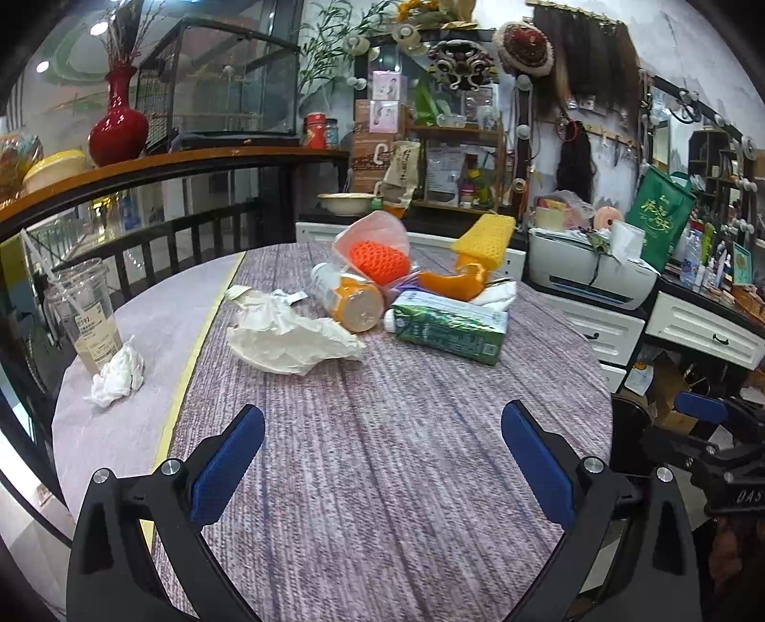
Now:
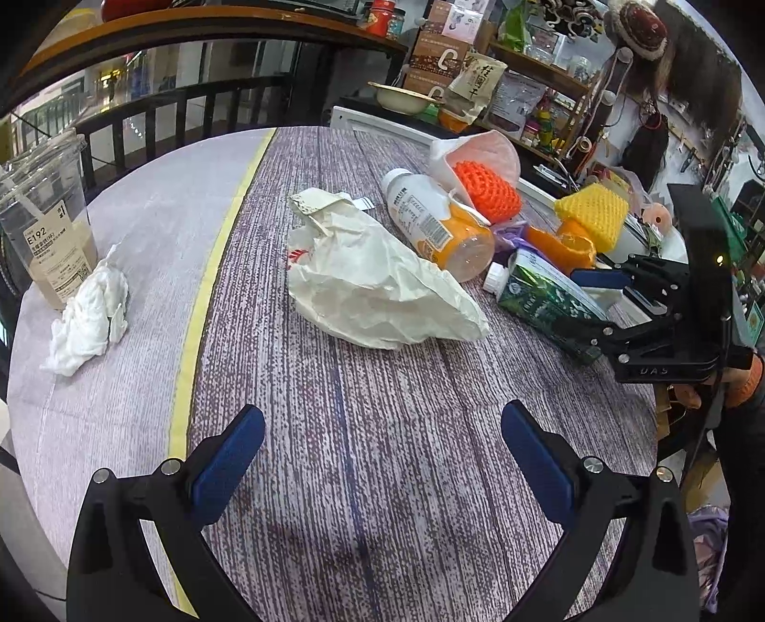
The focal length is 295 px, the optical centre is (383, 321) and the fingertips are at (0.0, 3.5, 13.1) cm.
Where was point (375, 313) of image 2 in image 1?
[277, 349]
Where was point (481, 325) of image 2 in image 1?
[346, 342]
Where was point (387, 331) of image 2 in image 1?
[288, 360]
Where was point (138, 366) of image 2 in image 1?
[149, 401]
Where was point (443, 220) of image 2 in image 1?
[336, 288]
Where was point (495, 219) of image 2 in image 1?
[386, 277]
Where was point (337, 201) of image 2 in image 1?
[248, 289]
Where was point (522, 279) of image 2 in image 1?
[402, 313]
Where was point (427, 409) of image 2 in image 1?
[323, 408]
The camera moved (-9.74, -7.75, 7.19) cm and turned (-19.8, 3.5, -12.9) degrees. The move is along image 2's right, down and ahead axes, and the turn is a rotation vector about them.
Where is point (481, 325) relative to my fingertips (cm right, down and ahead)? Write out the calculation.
In image 1: (346, 342)
Lens distortion: small
With the camera's turn undone = (346, 342) rotated by (19.8, -3.5, 12.9) degrees = (334, 227)
Parallax in x = 334 - 481 = -147 px
Pixels from centre = 334 - 383 = -49 px
Depth = (focal length · move right - pixels from centre · move ahead) / parallax = (295 · (-9.74) - (-49) · 7.19) / (-147) = (-2873.3 - (-352.31)) / (-147) = -2520.99 / (-147) = 17.1 cm
Right of the camera ≈ 5.9 cm
Down from the camera ≈ 0.2 cm
Offset = (right, down, depth) - fingertips = (5.9, 0.2, 17.1) - (0.0, 3.5, 13.1) = (5.9, -3.3, 4.0) cm
Between the fingers? no
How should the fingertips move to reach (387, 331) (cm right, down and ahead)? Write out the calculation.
In image 1: (288, 360)
Lens distortion: small
With the camera's turn undone = (288, 360) rotated by (19.8, -3.5, 12.9) degrees = (270, 232)
Parallax in x = 270 - 387 = -117 px
Pixels from centre = 270 - 383 = -113 px
Depth = (focal length · move right - pixels from centre · move ahead) / parallax = (295 · (-9.74) - (-113) · 7.19) / (-117) = (-2873.3 - (-812.47)) / (-117) = -2060.83 / (-117) = 17.6 cm
Right of the camera = (x - centre x) · depth / focal length = (387 - 383) · 17.6 / 295 = 0.2 cm
Down from the camera = (y - centre y) · depth / focal length = (331 - 321) · 17.6 / 295 = 0.6 cm
Offset = (right, down, depth) - fingertips = (0.2, 0.6, 17.6) - (0.0, 3.5, 13.1) = (0.2, -2.9, 4.5) cm
Between the fingers? no
